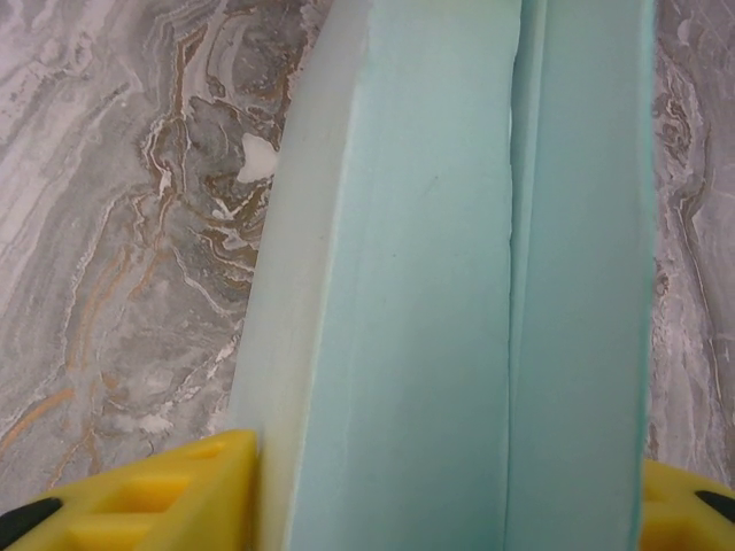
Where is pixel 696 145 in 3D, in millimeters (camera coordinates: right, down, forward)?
(235, -94, 319)

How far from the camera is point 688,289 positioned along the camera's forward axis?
28.0cm

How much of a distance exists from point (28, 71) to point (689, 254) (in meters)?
0.357

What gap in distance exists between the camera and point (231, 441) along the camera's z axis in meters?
0.083

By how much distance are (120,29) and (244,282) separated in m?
0.108

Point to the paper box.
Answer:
[435,230]

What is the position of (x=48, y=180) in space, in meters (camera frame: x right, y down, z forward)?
(-0.107, -0.032, 0.149)

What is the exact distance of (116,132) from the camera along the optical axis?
0.527ft

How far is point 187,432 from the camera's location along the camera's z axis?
0.494 ft

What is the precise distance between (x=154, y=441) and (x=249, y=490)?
79 mm

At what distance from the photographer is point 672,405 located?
0.252 m

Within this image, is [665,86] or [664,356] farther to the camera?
[665,86]

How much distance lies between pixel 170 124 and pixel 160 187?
1.02 inches

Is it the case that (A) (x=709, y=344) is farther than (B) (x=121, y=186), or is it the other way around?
(A) (x=709, y=344)

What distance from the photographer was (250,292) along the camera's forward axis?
0.542ft

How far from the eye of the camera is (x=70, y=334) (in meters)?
0.143

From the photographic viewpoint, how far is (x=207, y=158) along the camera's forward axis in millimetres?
172

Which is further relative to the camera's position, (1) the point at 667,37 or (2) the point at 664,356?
(1) the point at 667,37
